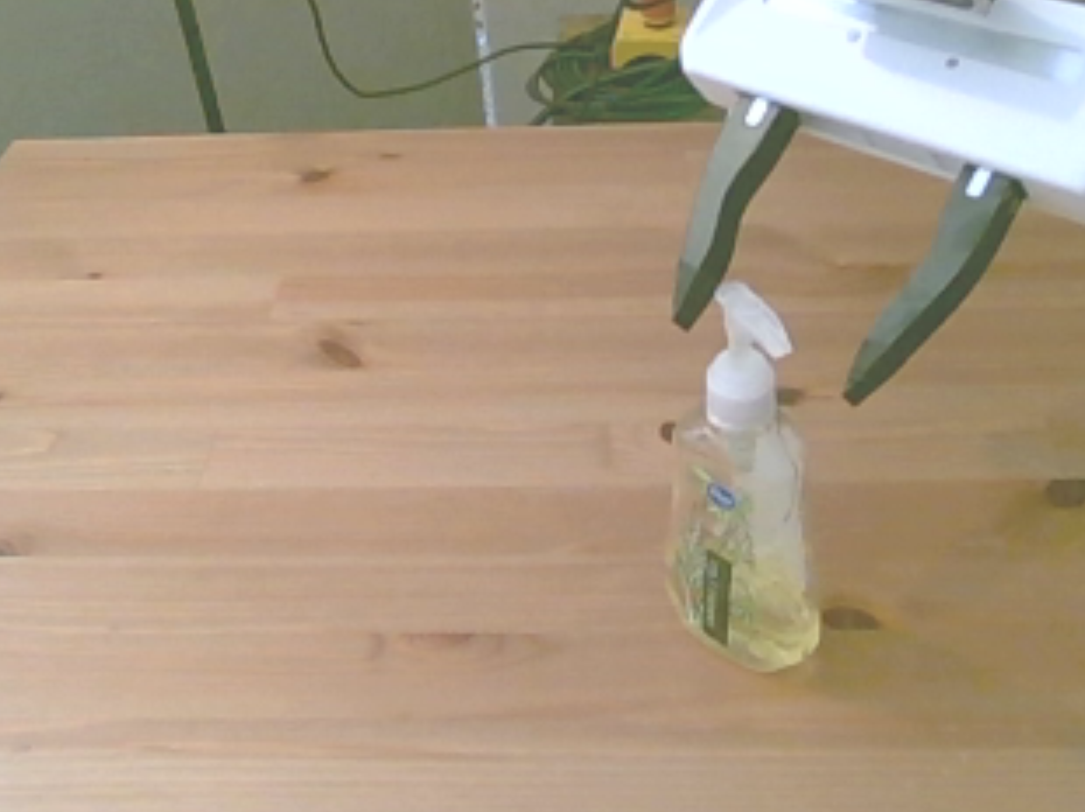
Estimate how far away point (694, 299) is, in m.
0.56
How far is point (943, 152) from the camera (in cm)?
55.5
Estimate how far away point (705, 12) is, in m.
0.60
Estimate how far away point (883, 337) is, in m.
0.51
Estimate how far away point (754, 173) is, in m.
0.57
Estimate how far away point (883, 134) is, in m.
0.57
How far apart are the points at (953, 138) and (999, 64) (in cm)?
3.4
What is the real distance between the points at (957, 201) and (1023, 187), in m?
0.03
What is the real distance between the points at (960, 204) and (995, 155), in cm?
2.2
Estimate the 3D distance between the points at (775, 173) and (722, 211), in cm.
3.3
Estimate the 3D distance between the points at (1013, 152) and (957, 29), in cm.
6.2
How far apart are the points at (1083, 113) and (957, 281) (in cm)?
7.8
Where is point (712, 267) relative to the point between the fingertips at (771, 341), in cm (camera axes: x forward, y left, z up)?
2.3, 2.2, 2.8
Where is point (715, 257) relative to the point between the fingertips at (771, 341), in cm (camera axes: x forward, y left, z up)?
2.2, 2.1, 3.3
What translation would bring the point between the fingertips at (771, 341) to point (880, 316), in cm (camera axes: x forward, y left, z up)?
-2.9, -3.8, 1.2
